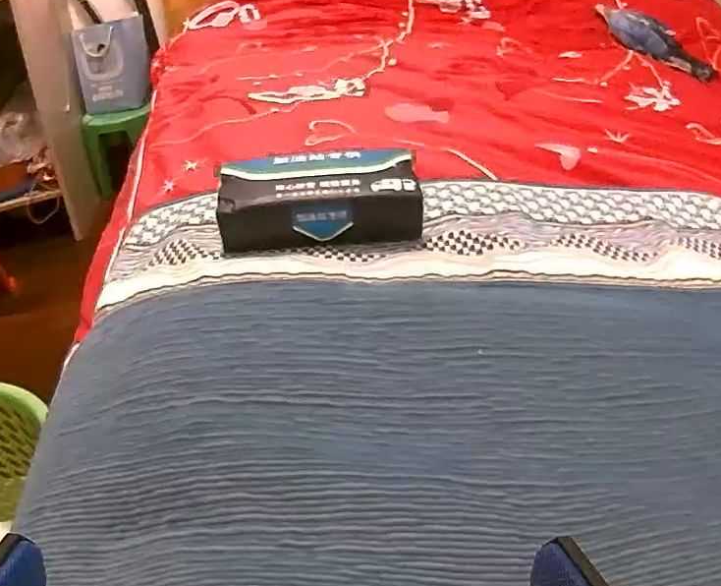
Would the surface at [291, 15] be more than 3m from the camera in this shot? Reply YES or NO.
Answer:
NO
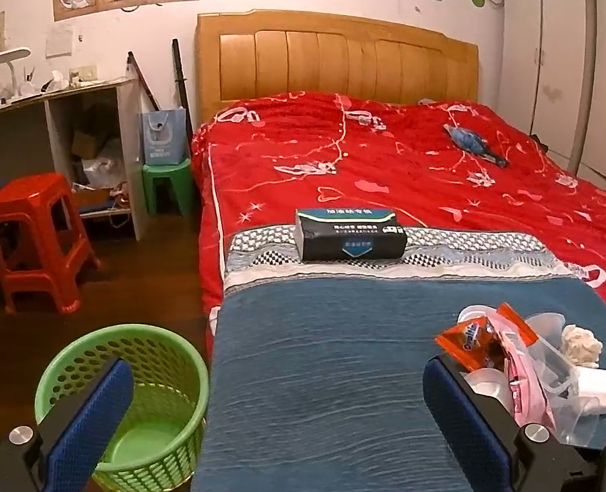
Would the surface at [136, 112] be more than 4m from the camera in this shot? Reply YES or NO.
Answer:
NO
